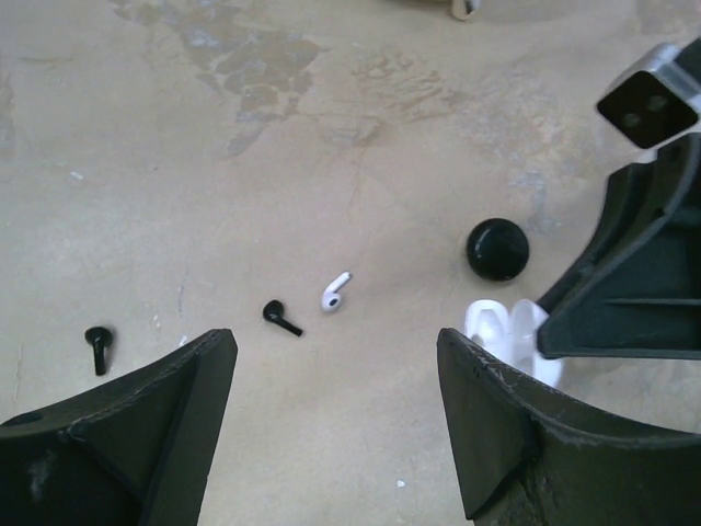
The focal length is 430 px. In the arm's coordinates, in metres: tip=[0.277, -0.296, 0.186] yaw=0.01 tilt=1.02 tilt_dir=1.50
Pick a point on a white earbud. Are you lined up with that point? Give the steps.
White earbud: pixel (332, 298)
Going straight down, the gripper lands at: (310, 342)
Gap right in the image ≈ 0.014 m
Gap up in the image ≈ 0.031 m
Image right, in the arm's axes = (cos(yaw), sin(yaw)) = (cos(0.01), sin(0.01)) = (1.000, 0.010)
Image up, in the arm's axes = (-sin(yaw), cos(yaw)) = (-0.010, 1.000)
Move = gap right × image right + gap up × image up = 0.014 × (1.000, 0.010) + 0.031 × (-0.010, 1.000) = (0.014, 0.031) m
Goal = tip + move = (0.277, -0.296) + (0.014, 0.031) = (0.291, -0.265) m
Length of the move = √(0.014² + 0.031²) = 0.034 m
Lined up (within 0.02 m)? 0.034 ≥ 0.02, so no
